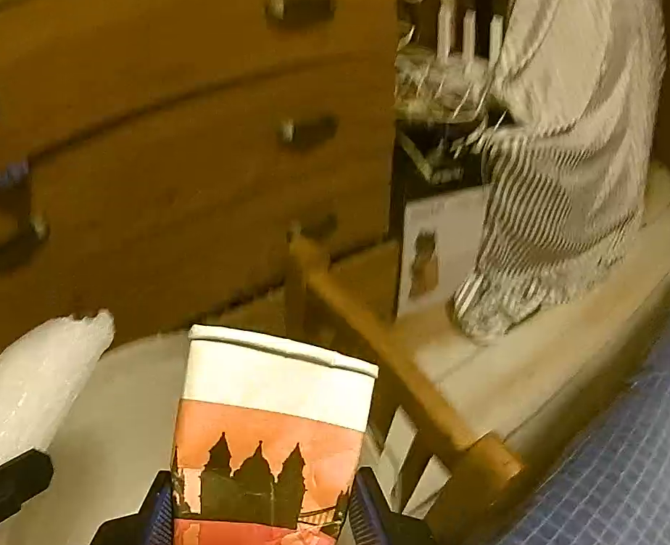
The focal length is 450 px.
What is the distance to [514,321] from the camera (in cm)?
112.5

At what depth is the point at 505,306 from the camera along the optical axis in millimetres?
1144

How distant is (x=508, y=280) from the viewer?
3.786 feet

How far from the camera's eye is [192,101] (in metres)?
0.54

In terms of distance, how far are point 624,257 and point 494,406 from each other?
84.2 cm

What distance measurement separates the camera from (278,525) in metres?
0.10

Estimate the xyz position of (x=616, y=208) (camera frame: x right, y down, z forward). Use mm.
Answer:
(830, -230, 1120)

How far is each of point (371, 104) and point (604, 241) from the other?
971 mm

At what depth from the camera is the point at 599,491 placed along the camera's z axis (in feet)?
0.89

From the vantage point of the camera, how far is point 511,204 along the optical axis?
0.99 m

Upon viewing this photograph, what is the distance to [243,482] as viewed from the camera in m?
0.10

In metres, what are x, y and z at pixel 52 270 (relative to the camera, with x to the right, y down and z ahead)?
(-0.389, -0.019, 0.537)

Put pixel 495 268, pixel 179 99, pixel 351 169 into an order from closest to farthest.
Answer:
1. pixel 179 99
2. pixel 351 169
3. pixel 495 268

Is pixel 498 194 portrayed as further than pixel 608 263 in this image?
No

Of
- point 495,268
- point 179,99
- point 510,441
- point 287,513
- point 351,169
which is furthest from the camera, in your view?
point 495,268

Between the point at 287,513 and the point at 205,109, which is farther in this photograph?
the point at 205,109

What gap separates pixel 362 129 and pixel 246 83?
226mm

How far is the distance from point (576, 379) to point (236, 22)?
1.07m

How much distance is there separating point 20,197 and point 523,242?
106.4 cm

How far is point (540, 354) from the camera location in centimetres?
107.6

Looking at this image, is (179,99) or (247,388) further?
(179,99)

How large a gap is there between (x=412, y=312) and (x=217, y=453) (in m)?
1.04

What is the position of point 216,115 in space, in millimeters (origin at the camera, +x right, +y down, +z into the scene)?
(-150, -218, 568)
